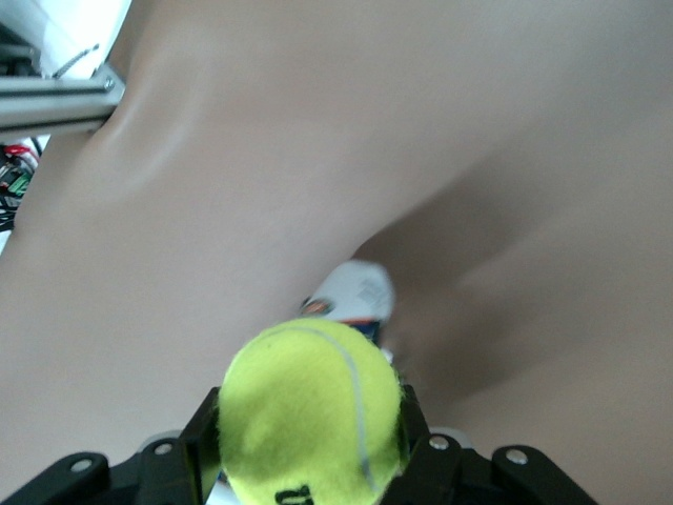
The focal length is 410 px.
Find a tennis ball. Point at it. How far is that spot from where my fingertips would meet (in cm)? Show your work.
Where the fingertips would meet: at (312, 402), depth ~ 16.4 cm
Tennis ball: at (311, 394), depth ~ 12.8 cm
Forward = object depth - fingertip depth = 12.8 - 16.4 = -3.6 cm
Right of the fingertips ~ 0.2 cm
Down from the fingertips ~ -1.6 cm
Total distance = sqrt(forward**2 + right**2 + down**2) = sqrt((-3.6)**2 + 0.2**2 + (-1.6)**2) = 3.9 cm
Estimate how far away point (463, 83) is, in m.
0.34
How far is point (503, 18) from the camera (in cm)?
31.6
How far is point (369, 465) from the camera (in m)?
0.12
